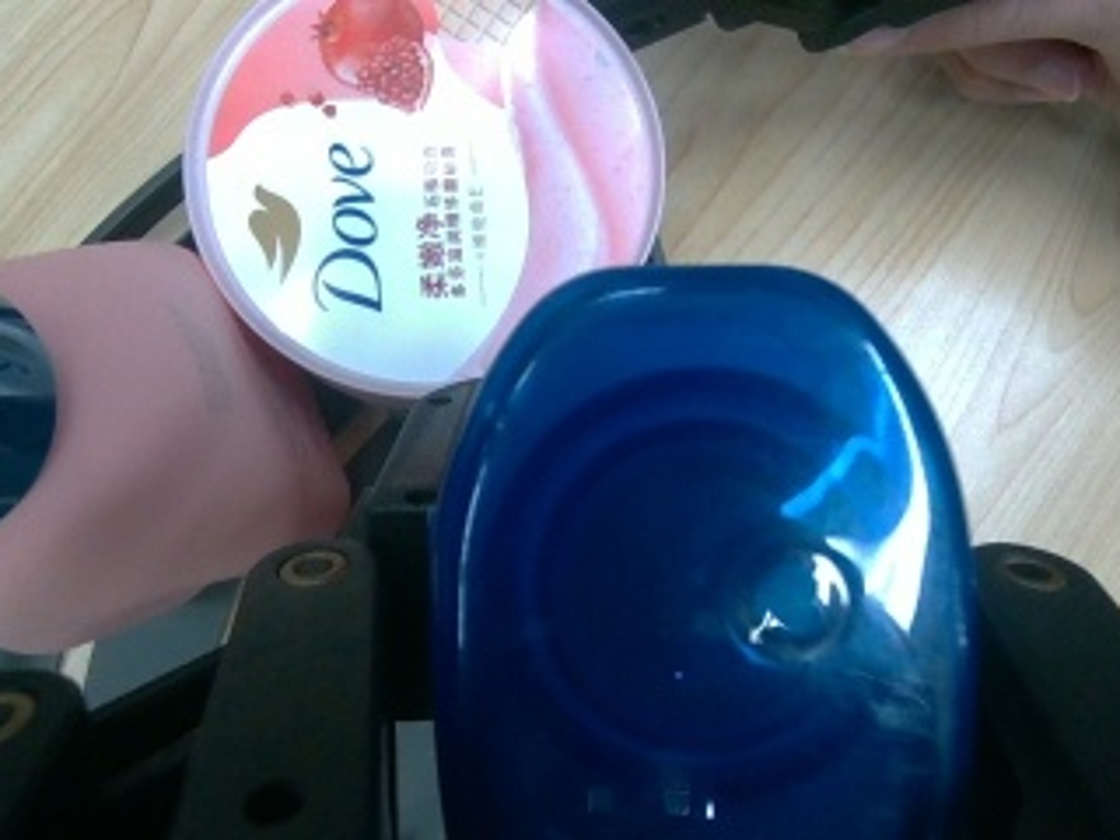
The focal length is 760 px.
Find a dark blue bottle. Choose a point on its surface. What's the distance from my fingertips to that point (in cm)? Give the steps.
Where the fingertips would meet: at (625, 464), depth ≈ 11.2 cm
Dark blue bottle: at (701, 638), depth ≈ 6.7 cm
Forward = object depth − fingertip depth = 6.7 − 11.2 = -4.5 cm
Right of the fingertips ≈ 0.2 cm
Down from the fingertips ≈ 1.3 cm
Distance = √(forward² + right² + down²) = √((-4.5)² + 0.2² + 1.3²) = 4.7 cm
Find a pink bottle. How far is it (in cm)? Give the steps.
Pixel: (194, 477)
Edge pixels: (8, 263), (149, 614)
Size in pixels = √((149 − 8)² + (614 − 263)²) = 378 px
Real size ≈ 6.3 cm
Depth = focal length × real size ÷ size in pixels = 760 × 6.3 ÷ 378 = 12.7 cm
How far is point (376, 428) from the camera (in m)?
0.21
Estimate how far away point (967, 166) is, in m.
0.24
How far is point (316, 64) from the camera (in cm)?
15.1
